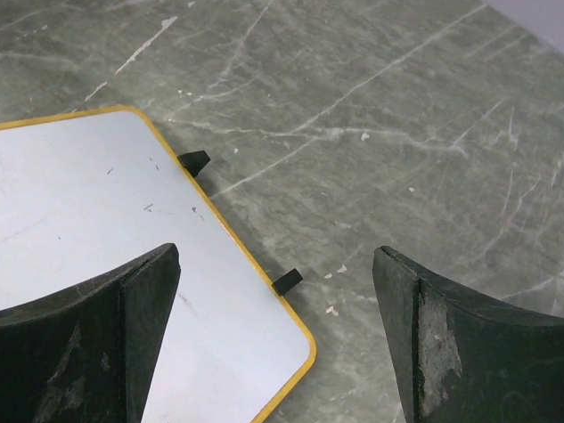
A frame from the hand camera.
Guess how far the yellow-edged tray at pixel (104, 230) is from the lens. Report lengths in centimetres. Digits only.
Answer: 27.0
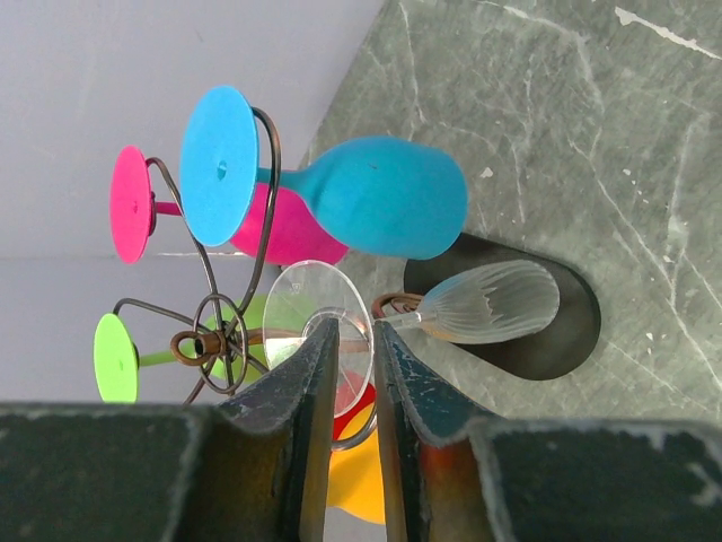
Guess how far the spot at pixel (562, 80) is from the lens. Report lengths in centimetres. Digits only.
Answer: 42.1
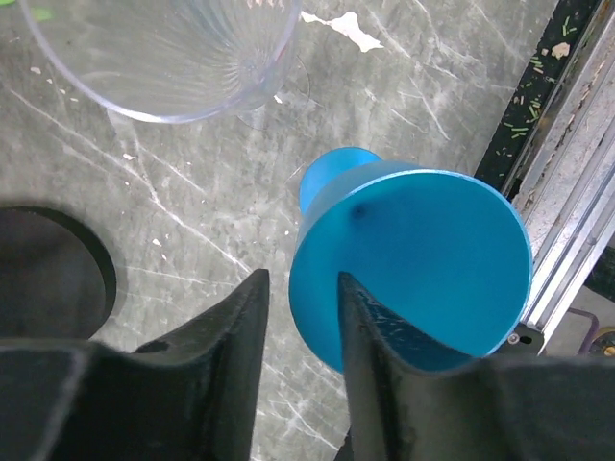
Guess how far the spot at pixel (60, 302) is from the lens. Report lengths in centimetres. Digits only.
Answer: 28.6
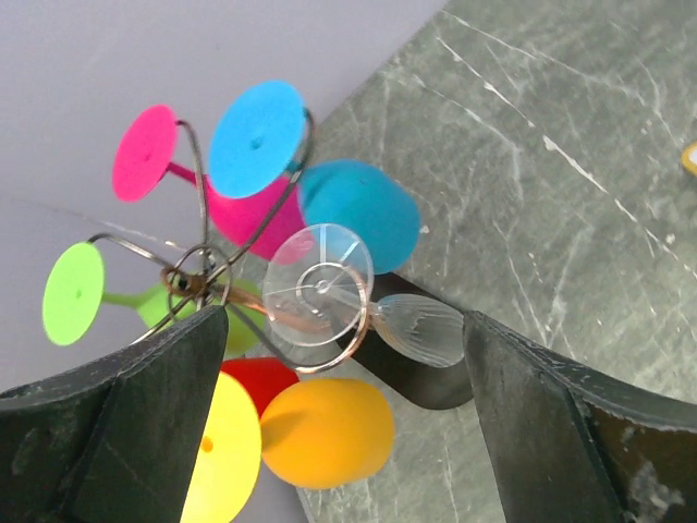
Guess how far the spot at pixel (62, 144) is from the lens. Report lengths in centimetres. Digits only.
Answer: 52.8
